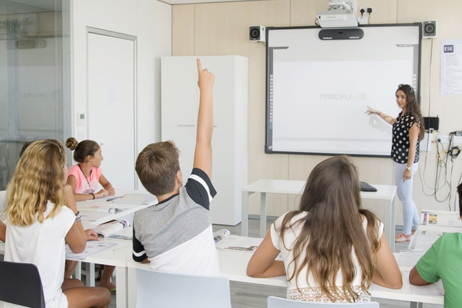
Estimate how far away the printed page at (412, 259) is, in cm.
243.0
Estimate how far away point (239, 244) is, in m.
2.68
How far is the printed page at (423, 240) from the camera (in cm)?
272.5
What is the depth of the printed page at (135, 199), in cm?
380.1
